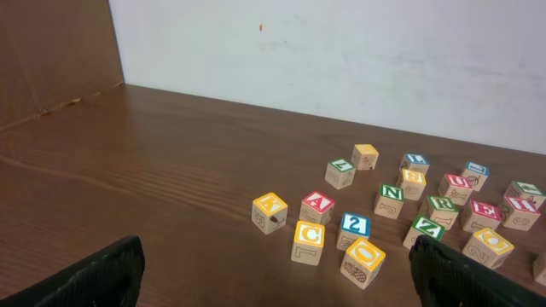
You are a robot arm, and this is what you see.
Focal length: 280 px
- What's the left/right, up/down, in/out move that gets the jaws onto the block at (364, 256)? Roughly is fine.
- Right: 9 centimeters, then down: 13 centimeters, then forward: 12 centimeters.
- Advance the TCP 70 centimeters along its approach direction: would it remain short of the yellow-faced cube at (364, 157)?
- Nope.
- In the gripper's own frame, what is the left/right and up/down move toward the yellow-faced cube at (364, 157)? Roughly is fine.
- Right: 14 centimeters, then down: 12 centimeters.
